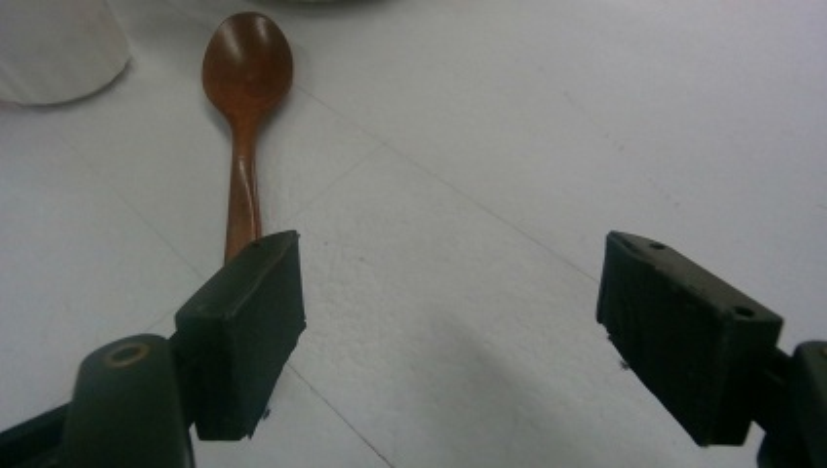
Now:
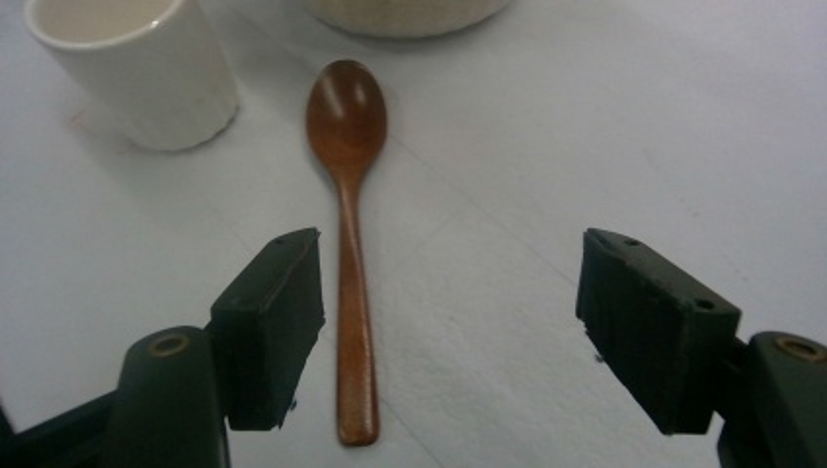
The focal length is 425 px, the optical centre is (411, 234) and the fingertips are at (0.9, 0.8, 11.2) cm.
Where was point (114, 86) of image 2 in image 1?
out of view
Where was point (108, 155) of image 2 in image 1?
out of view
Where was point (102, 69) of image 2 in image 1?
out of view
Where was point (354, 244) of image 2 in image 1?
[248, 187]
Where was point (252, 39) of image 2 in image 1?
[152, 6]
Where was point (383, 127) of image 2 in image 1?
[288, 77]
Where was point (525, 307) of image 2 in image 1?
[446, 243]
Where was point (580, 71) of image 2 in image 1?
[496, 28]
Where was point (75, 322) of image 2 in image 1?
out of view
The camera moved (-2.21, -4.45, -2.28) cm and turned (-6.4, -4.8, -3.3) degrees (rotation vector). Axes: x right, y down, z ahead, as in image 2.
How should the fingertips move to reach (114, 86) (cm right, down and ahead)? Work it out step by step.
Match in image 1: out of view, so can't triangulate
Estimated depth ~ 17.5 cm
Right of the camera ~ -12.4 cm
Down from the camera ~ -6.2 cm
From the fingertips = (right, down, depth) - fingertips = (-12.4, -6.2, 17.5) - (0.9, 0.8, 11.2) = (-13.3, -7.0, 6.3) cm
If I closed now, would that point be between the fingertips? no
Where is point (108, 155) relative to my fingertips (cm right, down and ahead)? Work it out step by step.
Match in image 1: out of view, so can't triangulate
Estimated depth ~ 22.1 cm
Right of the camera ~ -16.0 cm
Down from the camera ~ -4.2 cm
From the fingertips = (right, down, depth) - fingertips = (-16.0, -4.2, 22.1) - (0.9, 0.8, 11.2) = (-16.9, -5.0, 10.9) cm
If I closed now, would that point be between the fingertips? no
